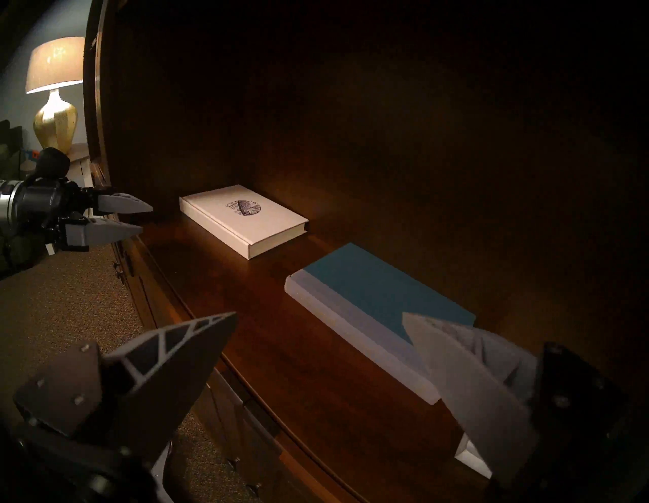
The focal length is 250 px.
between the surface at (187, 228) and the surface at (146, 347) which is further from camera
Format: JSON -> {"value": "surface at (187, 228)"}
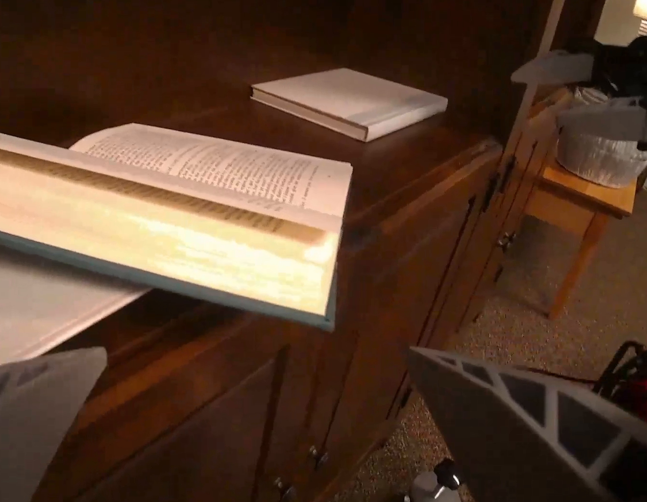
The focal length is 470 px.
between the surface at (164, 195) and the surface at (239, 408) which is further from camera
Format: JSON -> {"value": "surface at (239, 408)"}
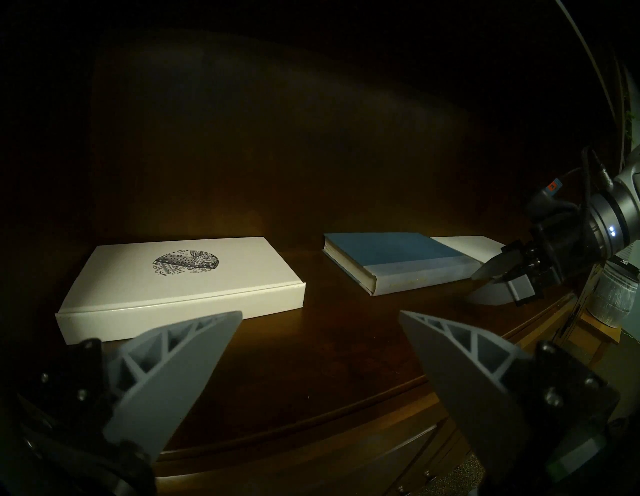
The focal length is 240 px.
between the surface at (553, 268) and the surface at (143, 229) which is further from camera
Format: JSON -> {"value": "surface at (143, 229)"}
